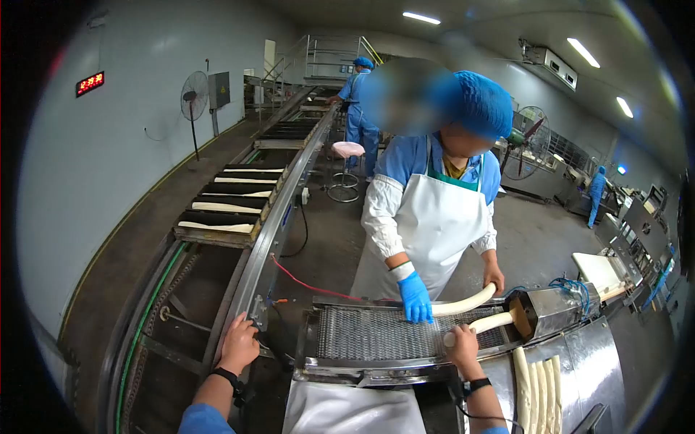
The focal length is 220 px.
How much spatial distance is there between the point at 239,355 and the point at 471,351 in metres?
0.58

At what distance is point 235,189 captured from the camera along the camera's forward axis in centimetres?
85.4

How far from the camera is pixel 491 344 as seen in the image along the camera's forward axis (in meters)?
0.58

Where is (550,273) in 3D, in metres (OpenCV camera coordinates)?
(2.308, 0.564, 1.839)

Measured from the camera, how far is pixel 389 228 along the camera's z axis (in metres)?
0.63

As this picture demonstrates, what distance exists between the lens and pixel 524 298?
59.7 centimetres

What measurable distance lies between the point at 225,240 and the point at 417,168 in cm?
66.3

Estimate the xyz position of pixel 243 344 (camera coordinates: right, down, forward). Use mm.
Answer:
(-271, 287, 434)

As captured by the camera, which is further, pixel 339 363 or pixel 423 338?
pixel 423 338

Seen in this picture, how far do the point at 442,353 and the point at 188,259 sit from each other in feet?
3.50

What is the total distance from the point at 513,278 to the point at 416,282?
2.03m

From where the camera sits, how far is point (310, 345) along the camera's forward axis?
2.214ft

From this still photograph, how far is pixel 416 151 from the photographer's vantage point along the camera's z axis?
582mm

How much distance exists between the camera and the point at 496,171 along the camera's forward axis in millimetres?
624

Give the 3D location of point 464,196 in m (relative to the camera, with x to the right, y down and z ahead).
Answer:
(0.322, -0.087, 0.600)

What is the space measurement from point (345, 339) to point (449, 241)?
0.42 meters

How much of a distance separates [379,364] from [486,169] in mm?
663

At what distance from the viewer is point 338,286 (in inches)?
70.00

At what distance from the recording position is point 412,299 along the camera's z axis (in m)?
0.59
